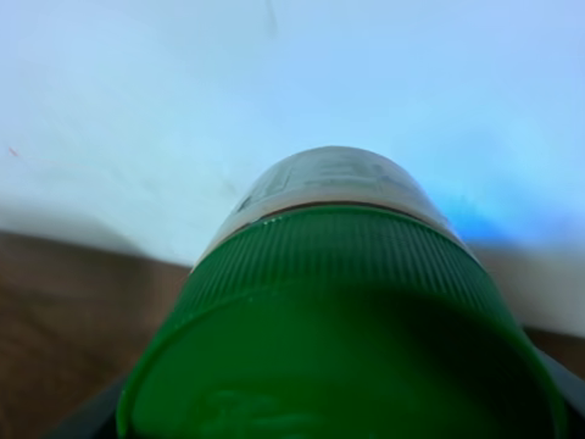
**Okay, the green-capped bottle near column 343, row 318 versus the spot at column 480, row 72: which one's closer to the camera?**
the green-capped bottle near column 343, row 318

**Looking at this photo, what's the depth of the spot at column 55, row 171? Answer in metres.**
0.463 m

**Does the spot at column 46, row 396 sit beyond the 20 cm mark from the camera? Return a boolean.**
true

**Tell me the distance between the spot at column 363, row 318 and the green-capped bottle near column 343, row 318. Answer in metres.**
0.003 m

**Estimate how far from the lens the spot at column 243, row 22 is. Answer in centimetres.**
24.7 cm

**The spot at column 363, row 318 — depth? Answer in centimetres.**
6.0 cm

